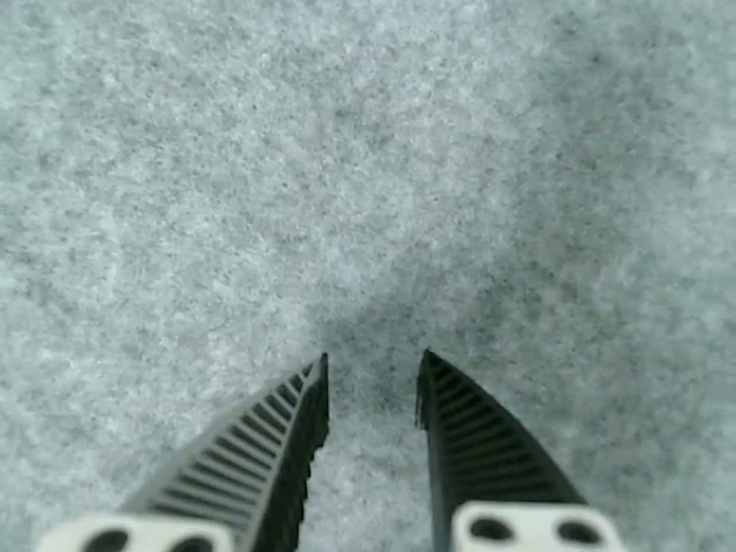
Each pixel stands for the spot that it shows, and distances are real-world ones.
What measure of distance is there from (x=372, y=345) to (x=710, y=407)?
9.6 cm

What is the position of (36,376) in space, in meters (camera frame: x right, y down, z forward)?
(-0.079, 0.026, 0.130)

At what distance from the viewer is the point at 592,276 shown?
137 mm

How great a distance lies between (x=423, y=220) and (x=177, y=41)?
0.071 metres

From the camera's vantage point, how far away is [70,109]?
12.1cm

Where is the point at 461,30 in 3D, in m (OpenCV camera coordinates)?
(0.025, -0.058, 0.126)

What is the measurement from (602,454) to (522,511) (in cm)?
9.0

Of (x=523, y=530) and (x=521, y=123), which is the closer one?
(x=523, y=530)

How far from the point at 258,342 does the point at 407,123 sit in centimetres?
6.6

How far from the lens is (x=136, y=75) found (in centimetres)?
12.1

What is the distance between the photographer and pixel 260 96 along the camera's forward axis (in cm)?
12.4

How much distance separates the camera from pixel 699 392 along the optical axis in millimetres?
143

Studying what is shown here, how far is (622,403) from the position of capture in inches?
5.59

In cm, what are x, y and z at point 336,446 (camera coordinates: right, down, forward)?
(-0.5, 4.7, 13.9)

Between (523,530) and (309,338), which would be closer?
(523,530)

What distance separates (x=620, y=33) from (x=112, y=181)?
0.129 metres

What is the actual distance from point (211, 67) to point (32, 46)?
0.130ft

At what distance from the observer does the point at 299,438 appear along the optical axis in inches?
3.97

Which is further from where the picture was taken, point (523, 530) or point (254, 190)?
point (254, 190)

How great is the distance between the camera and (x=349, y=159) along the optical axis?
0.128 metres

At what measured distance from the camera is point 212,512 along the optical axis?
0.258 ft
